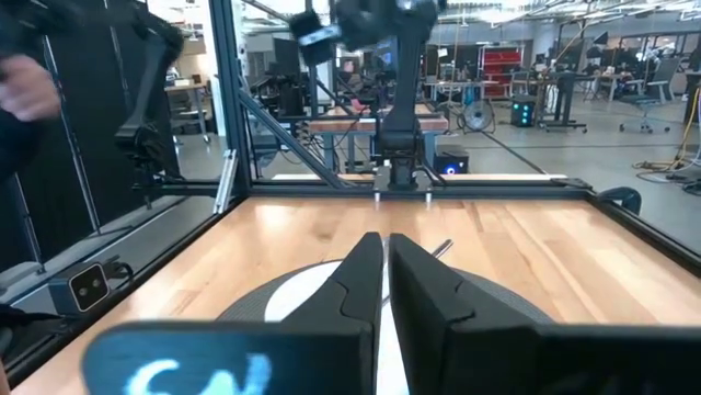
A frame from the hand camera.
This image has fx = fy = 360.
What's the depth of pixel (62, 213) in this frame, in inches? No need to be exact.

76 in

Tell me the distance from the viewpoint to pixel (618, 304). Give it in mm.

437 mm

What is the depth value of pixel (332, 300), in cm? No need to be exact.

6 cm

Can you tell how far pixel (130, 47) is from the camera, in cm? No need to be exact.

222 cm

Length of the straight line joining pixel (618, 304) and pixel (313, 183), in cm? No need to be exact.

61 cm

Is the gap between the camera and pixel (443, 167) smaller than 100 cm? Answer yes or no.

no

